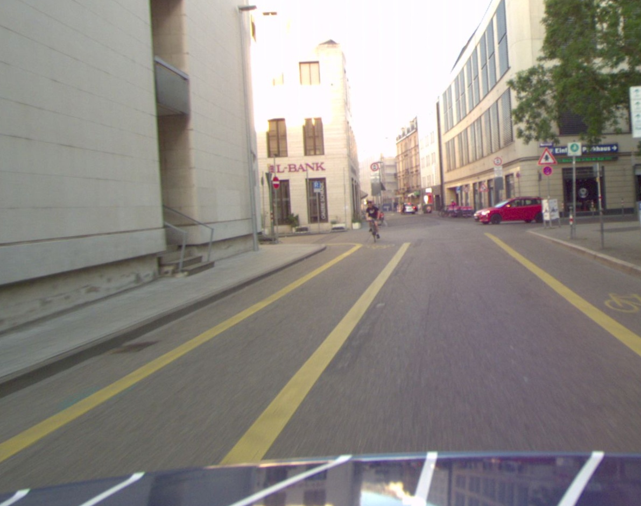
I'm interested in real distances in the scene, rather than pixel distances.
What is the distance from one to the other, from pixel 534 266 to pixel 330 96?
24270mm

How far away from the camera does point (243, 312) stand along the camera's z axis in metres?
9.21

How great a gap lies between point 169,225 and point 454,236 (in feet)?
37.4

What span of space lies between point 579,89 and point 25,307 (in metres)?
22.4

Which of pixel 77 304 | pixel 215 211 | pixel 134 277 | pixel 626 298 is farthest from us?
pixel 215 211

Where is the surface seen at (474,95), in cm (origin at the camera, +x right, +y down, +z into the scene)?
(1603, -1636, 4772)

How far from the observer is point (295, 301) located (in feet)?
31.6

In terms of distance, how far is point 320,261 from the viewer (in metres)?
15.7

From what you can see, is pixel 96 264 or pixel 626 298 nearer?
pixel 626 298

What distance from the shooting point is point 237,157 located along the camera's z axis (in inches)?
682

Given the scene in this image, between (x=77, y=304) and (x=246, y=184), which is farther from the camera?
(x=246, y=184)

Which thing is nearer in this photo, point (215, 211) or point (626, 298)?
point (626, 298)

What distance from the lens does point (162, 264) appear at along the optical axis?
1248 centimetres

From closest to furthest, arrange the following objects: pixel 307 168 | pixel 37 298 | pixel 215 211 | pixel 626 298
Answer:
pixel 626 298
pixel 37 298
pixel 215 211
pixel 307 168

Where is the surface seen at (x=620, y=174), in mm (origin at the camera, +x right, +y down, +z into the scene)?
(20413, -5243, 29590)

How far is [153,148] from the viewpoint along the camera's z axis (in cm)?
1180

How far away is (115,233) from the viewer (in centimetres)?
1038

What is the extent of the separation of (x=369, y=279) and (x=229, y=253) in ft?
21.5

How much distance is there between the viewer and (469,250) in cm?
1514

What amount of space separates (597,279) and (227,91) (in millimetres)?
12737

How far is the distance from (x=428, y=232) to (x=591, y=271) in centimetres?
1361

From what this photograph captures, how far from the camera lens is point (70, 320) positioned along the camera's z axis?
361 inches

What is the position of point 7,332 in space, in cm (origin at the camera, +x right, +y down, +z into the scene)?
(-411, 103, 804)
